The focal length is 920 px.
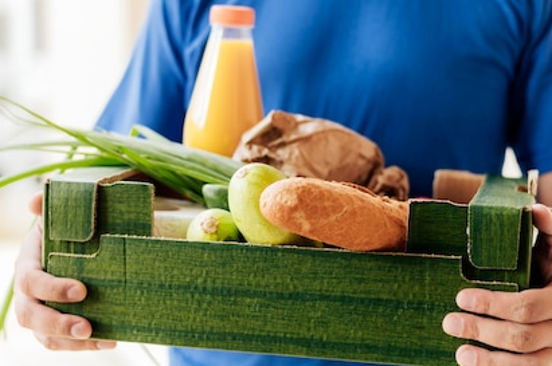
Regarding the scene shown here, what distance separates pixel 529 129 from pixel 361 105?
0.65 feet

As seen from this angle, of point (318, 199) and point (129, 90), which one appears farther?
point (129, 90)

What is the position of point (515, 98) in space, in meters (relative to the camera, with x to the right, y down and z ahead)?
(0.28, -0.10, 1.06)

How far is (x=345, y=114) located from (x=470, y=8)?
19 centimetres

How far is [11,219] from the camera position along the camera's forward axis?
6922 mm

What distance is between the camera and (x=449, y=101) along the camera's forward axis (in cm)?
103

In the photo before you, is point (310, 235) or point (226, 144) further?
point (226, 144)

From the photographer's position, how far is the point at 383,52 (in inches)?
40.4

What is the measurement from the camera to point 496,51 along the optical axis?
1.02 m

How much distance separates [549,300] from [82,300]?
0.39 metres

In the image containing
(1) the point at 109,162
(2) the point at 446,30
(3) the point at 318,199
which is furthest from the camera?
(2) the point at 446,30

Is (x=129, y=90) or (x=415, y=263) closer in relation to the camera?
(x=415, y=263)

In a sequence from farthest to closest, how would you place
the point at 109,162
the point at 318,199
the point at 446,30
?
the point at 446,30 → the point at 109,162 → the point at 318,199

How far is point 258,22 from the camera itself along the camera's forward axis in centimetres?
108

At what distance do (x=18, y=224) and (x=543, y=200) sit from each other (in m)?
6.23

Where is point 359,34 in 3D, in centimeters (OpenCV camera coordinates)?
(9, -17, 104)

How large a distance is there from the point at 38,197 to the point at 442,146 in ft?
1.48

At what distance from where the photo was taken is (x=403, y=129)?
1.03 m

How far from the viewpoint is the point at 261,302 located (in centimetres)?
76

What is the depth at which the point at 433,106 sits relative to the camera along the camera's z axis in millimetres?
1023

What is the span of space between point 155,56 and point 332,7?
0.76 ft

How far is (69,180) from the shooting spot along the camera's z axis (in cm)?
78

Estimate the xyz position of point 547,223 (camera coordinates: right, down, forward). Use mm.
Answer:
(213, 32, 719)
